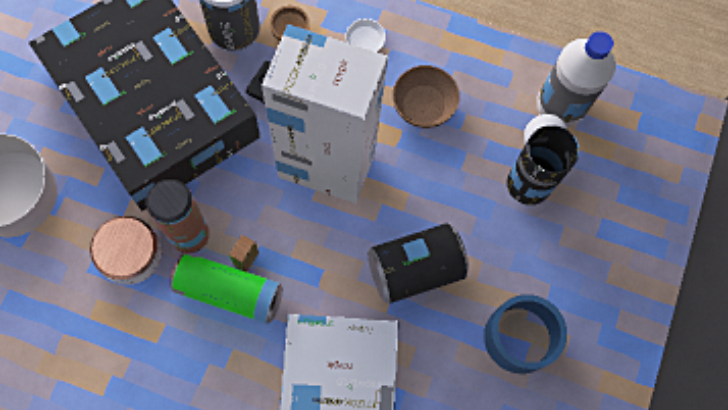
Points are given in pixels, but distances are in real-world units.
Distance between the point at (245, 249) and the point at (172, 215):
11 cm
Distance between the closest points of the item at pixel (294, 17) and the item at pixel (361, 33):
5 cm
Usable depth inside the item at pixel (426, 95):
3 cm
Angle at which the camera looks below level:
70 degrees
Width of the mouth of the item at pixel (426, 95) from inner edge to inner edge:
9 cm
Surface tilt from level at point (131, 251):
0 degrees
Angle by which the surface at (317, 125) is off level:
90 degrees
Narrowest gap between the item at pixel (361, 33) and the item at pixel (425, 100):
6 cm
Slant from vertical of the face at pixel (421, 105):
90 degrees
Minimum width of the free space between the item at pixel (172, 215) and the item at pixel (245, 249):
5 cm
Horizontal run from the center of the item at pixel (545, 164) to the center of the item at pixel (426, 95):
18 cm
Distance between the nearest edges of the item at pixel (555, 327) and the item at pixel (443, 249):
5 cm
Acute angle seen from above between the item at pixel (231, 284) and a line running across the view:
18 degrees
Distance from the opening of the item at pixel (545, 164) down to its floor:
11 cm
